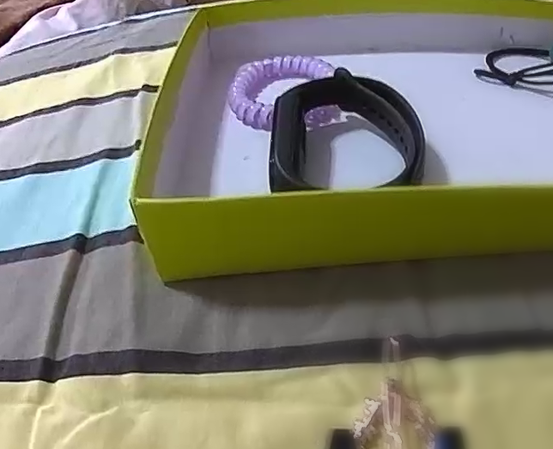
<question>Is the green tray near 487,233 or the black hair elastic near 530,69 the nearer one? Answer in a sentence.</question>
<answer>The nearer one is the green tray.</answer>
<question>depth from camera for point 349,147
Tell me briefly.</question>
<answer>Maybe 20.4 centimeters.</answer>
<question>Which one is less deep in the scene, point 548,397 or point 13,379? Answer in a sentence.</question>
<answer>Point 548,397 is closer to the camera.</answer>
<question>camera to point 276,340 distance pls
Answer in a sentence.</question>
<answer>I'd say 14.9 centimeters.</answer>
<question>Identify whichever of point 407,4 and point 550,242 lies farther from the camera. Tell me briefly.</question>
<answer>point 407,4</answer>
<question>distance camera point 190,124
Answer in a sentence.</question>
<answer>Point 190,124 sits about 21.9 centimeters away.</answer>
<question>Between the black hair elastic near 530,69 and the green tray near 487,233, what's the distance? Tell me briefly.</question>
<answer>About 11.9 centimeters apart.</answer>
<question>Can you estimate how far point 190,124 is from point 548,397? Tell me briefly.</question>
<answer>Around 17.0 centimeters, point to point.</answer>
